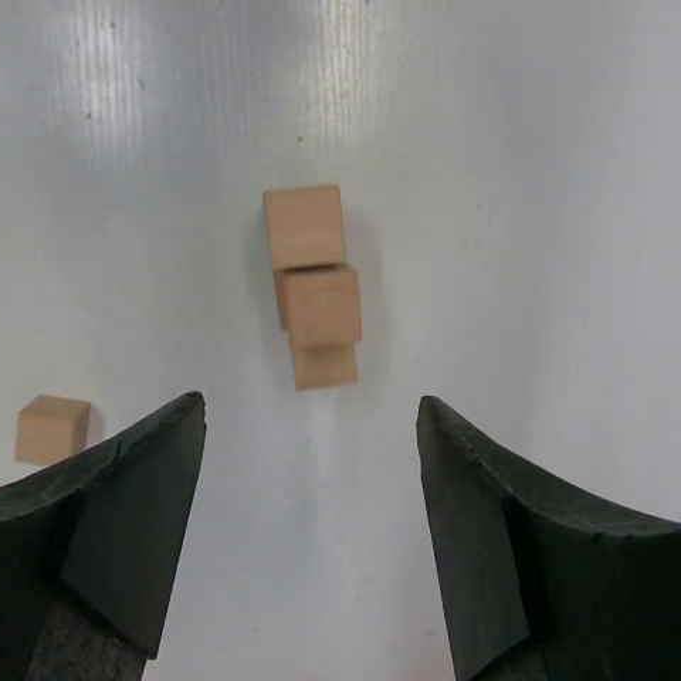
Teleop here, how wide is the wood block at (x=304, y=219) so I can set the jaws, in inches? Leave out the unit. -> 1.1
